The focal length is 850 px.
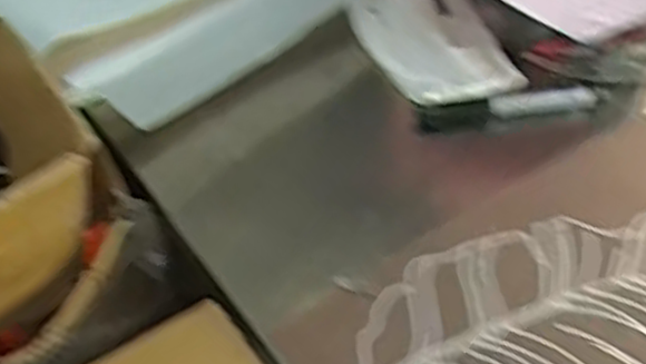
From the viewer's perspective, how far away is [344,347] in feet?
1.631

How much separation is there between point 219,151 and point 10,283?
18.8 cm

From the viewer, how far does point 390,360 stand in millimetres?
493

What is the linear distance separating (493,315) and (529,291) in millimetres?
30

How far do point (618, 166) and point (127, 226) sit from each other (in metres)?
0.339

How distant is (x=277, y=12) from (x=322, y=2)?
3.9 centimetres

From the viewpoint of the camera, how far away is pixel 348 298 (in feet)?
1.700

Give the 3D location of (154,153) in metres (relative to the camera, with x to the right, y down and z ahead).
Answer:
(-0.132, -0.023, 0.656)

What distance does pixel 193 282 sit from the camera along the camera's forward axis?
575mm

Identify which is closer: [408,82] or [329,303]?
[329,303]

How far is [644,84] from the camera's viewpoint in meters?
0.667

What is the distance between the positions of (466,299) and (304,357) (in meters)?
0.104

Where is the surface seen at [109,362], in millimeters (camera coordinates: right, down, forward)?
(-127, 108, 503)

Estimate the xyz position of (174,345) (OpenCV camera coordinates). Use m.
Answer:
(-0.089, 0.098, 0.507)

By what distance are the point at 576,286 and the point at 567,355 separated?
4.8 centimetres

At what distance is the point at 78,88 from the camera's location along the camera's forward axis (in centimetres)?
56.7

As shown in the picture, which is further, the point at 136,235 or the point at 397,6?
the point at 397,6

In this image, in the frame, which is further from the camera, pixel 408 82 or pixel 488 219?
pixel 408 82

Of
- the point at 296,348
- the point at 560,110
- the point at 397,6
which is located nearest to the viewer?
the point at 296,348

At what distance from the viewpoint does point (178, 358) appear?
50.2 cm

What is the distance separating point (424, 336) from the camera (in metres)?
0.502

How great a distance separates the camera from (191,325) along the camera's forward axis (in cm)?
51.2

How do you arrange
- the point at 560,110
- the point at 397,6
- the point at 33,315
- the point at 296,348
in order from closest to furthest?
1. the point at 296,348
2. the point at 33,315
3. the point at 560,110
4. the point at 397,6
